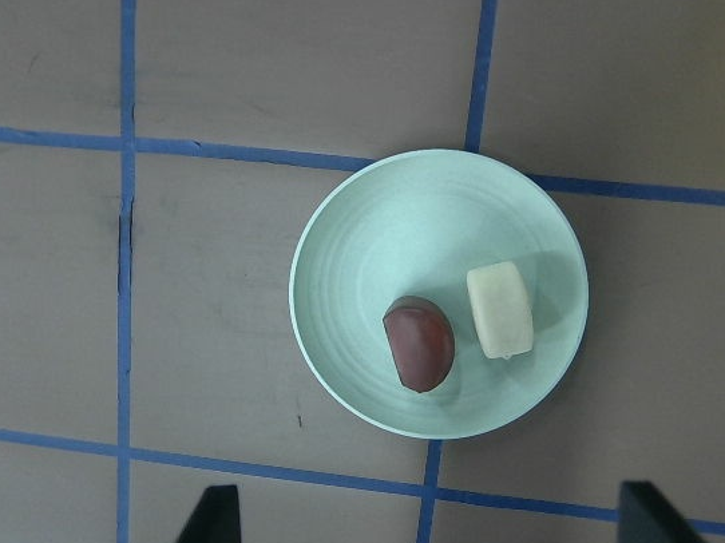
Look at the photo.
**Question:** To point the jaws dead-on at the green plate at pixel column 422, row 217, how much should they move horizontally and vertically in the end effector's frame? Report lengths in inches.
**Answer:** 0.7 to the right, then 2.7 up

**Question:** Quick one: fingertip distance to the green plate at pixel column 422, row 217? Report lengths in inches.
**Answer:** 11.3

